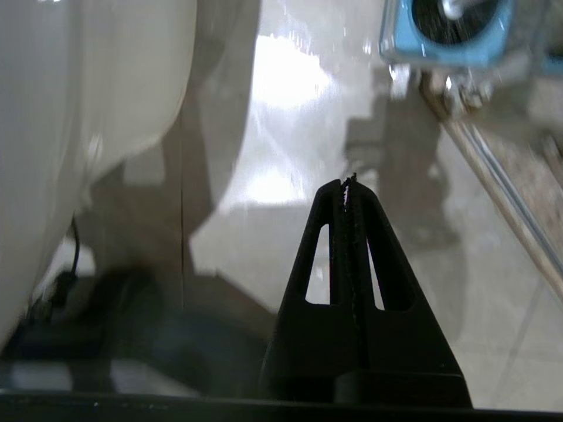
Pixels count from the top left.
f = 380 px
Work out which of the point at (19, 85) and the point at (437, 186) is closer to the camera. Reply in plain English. The point at (19, 85) is the nearer one.
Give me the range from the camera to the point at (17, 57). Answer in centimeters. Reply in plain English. 17.5 centimetres, roughly.
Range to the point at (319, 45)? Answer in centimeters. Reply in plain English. Roughly 49.3 centimetres.
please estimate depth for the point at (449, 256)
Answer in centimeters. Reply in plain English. I'd say 58.9 centimetres.
